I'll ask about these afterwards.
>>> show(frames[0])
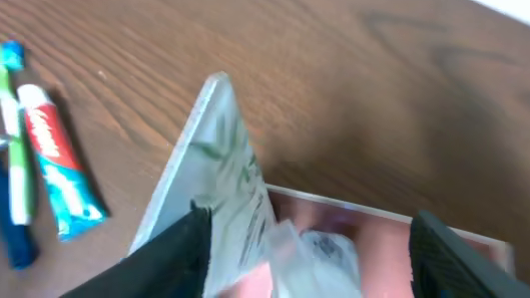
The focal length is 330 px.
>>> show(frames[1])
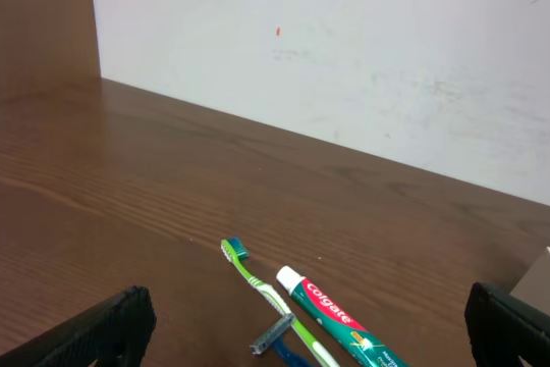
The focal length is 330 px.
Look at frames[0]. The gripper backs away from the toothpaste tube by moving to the right.
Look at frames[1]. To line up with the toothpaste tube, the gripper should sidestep right.
